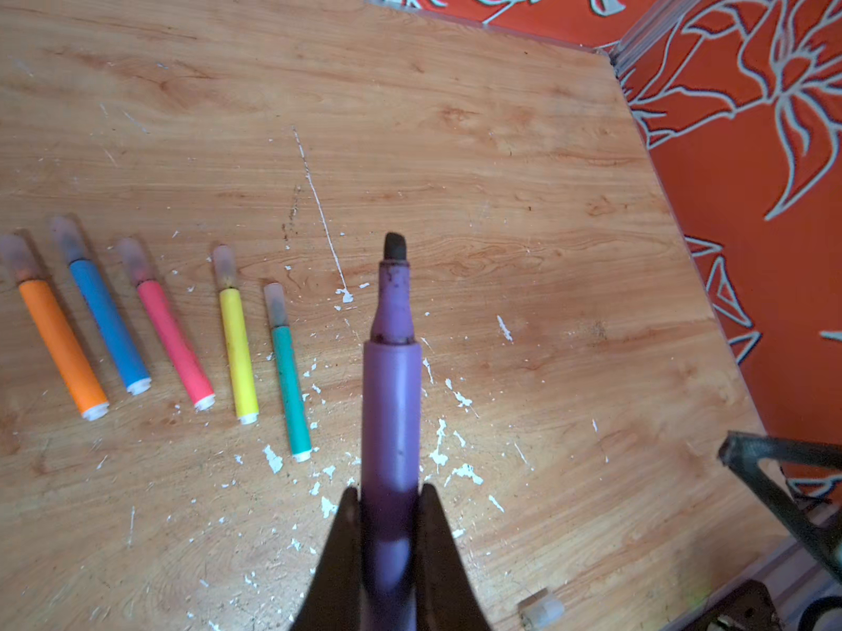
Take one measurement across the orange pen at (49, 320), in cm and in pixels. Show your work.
Physical span ≈ 14.0 cm
Endpoints: (6, 234), (99, 417)
Span in the image = √((99 - 6)² + (417 - 234)²) = 205 px
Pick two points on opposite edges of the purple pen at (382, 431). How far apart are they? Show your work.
Physical span ≈ 1.4 cm
Endpoints: (362, 431), (419, 432)
Span in the image = √((419 - 362)² + (432 - 431)²) = 57 px
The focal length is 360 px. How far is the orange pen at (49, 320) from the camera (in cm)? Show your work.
Distance = focal length × physical span / span in the image = 360 × 14.0 / 205 = 24.6 cm
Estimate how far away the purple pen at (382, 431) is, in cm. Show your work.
Distance = focal length × physical span / span in the image = 360 × 1.4 / 57 = 8.8 cm
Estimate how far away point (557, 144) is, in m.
0.50
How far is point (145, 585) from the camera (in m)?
0.23
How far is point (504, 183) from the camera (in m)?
0.44
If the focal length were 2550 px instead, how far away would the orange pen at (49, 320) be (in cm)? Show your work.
Distance = focal length × physical span / span in the image = 2550 × 14.0 / 205 = 174.1 cm
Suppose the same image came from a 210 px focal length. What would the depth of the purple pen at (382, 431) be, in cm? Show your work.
Distance = focal length × physical span / span in the image = 210 × 1.4 / 57 = 5.2 cm
